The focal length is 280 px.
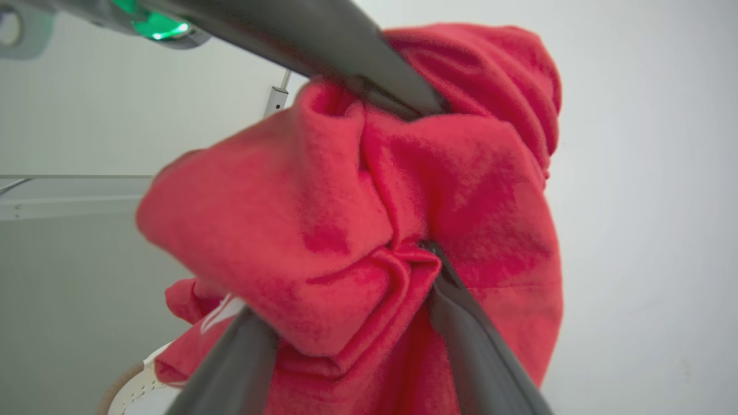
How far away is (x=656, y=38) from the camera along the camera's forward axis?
393mm

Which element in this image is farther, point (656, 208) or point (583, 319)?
point (583, 319)

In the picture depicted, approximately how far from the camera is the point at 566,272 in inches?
20.07

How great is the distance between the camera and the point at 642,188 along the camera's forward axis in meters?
0.427

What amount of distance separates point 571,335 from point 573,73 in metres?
0.476

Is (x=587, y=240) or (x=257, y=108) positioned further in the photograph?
(x=257, y=108)

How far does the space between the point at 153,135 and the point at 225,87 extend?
0.594 ft

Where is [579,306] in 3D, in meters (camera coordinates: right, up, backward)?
(0.389, -0.143, -0.501)

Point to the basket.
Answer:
[130, 386]

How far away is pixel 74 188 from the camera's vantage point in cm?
49.5

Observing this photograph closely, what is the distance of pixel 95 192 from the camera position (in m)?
0.526

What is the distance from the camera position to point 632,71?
0.420 m

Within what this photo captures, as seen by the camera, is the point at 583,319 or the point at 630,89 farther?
the point at 583,319

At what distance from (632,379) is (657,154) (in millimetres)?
378

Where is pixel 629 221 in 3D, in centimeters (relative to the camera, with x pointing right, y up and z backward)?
(43.0, 1.2, -44.2)

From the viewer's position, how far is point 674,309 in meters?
0.410

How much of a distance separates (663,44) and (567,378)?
0.592 m

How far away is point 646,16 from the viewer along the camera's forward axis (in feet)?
1.305
